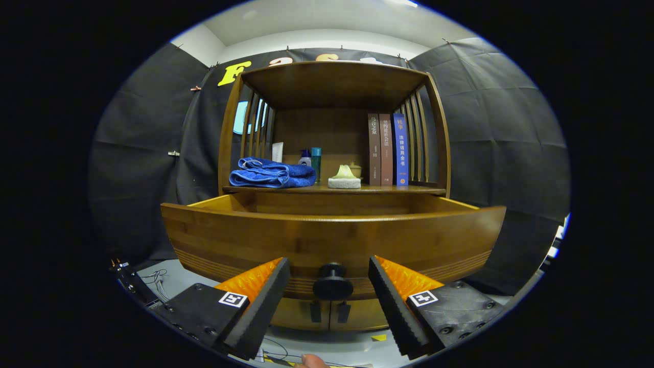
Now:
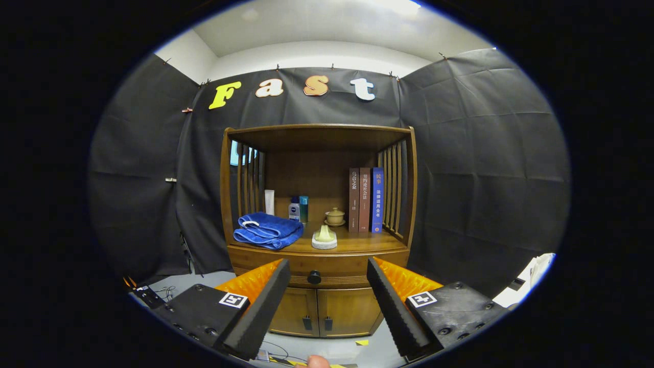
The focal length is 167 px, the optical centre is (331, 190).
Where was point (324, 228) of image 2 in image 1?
[343, 166]
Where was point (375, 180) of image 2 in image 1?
[396, 125]
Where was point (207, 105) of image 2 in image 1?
[216, 83]
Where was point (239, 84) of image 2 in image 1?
[249, 63]
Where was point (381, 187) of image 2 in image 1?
[404, 134]
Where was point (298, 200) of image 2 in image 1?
[310, 152]
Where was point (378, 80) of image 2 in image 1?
[387, 60]
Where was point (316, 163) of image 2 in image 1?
[329, 119]
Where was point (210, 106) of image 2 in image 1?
[219, 83]
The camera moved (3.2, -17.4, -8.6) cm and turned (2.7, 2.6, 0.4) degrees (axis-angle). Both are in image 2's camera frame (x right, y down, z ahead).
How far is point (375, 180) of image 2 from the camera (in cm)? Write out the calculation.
Same point in image 1: (396, 125)
Lens distortion: too large to triangulate
Depth by eye ≈ 57.4 cm
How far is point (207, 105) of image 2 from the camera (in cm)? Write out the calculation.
Same point in image 1: (216, 83)
Lens distortion: too large to triangulate
Depth by eye ≈ 96.5 cm
